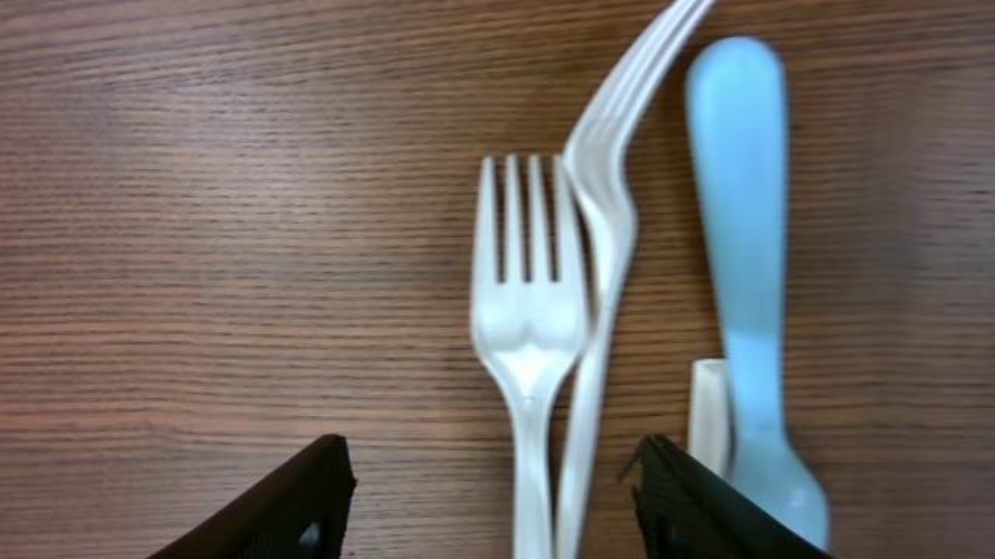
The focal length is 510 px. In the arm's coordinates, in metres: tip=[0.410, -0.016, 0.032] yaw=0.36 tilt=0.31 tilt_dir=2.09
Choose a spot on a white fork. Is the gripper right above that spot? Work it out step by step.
White fork: pixel (526, 311)
Spot straight below the gripper: (501, 391)
Gap right in the picture ≈ 0.006 m
Gap up in the picture ≈ 0.021 m
Picture right, in the arm's axes = (cos(yaw), sin(yaw)) = (cos(0.36), sin(0.36)) = (0.936, 0.352)
Picture up, in the arm's axes = (-sin(yaw), cos(yaw)) = (-0.352, 0.936)
Move = gap right × picture right + gap up × picture up = 0.006 × (0.936, 0.352) + 0.021 × (-0.352, 0.936) = (-0.002, 0.022) m
New position = tip + move = (0.410, -0.016) + (-0.002, 0.022) = (0.408, 0.006) m
Length of the move = √((-0.002)² + 0.022²) = 0.022 m
Lined up (within 0.02 m)? 0.022 ≥ 0.02, so no
